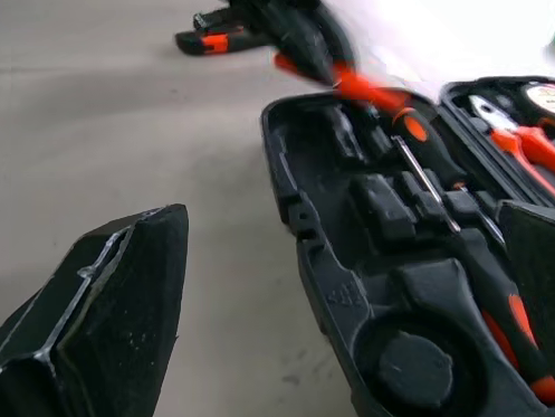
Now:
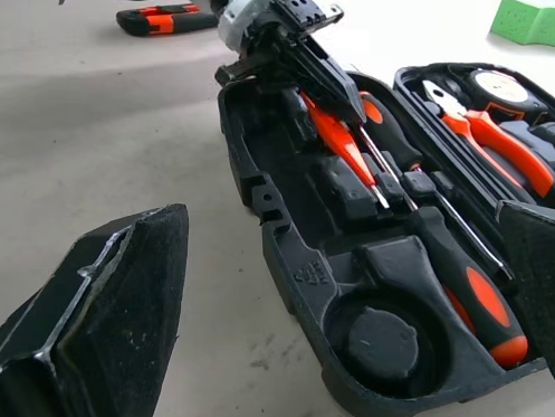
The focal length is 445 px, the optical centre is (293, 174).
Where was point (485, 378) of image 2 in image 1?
[523, 414]
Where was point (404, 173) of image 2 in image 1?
[446, 193]
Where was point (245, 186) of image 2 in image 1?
[282, 204]
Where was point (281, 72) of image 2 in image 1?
moved
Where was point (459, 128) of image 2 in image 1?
[507, 145]
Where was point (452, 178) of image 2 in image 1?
[497, 198]
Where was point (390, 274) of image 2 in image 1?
[425, 298]
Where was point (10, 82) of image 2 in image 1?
[76, 100]
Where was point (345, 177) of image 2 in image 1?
[383, 196]
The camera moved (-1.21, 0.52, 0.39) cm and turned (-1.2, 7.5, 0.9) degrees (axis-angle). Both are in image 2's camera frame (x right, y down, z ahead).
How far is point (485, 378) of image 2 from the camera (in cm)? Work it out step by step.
Same point in image 1: (523, 414)
Lens distortion: small
Corrected for the turn = (523, 414) rotated by (1.2, -7.5, -0.9) degrees = (455, 386)
Disparity in x = 455 - 485 = -30 px
Pixels from centre = 455 - 293 = 162 px
Depth = (focal length * move right - pixels from centre * move ahead) / disparity = (445 * (-1.21) - 162 * 0.39) / (-30) = (-538.45 - 63.18) / (-30) = -601.63 / (-30) = 20.1 cm
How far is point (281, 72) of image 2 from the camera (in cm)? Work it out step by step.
Same point in image 1: it moved, so can't triangulate
Depth: about 31.3 cm
